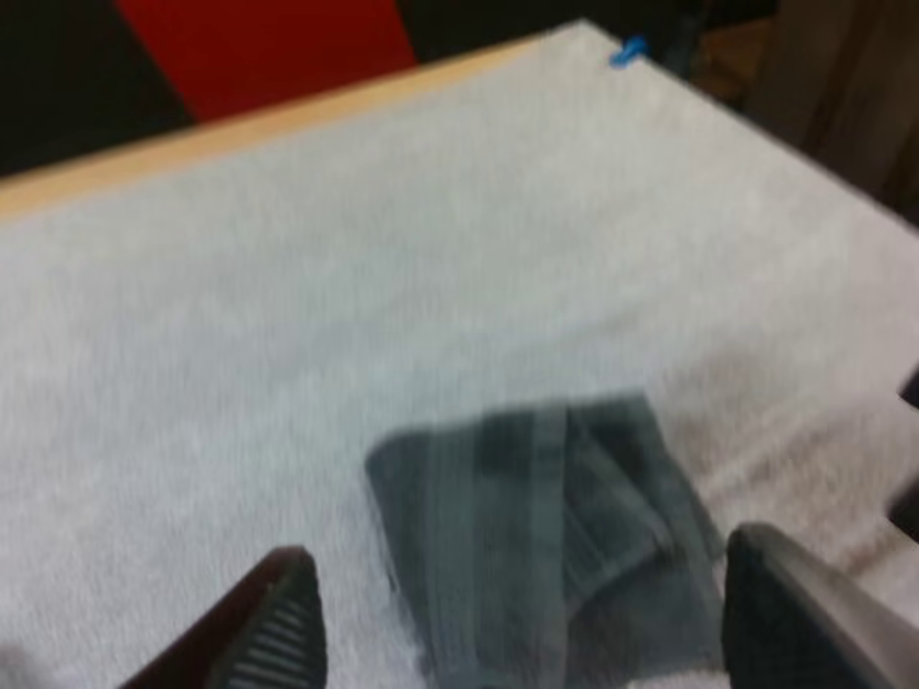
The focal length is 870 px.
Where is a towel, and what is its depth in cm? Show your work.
Position in the image: (572, 574)
Opposite edges: (394, 581), (710, 519)
Size in the image = sqrt((710 - 394)**2 + (581 - 519)**2) = 322 px
Actual size ~ 15.5 cm
Depth = focal length * actual size / size in the image = 870 * 15.5 / 322 = 41.9 cm
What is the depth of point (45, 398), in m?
0.427
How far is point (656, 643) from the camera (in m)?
0.392
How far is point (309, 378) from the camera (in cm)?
45.6
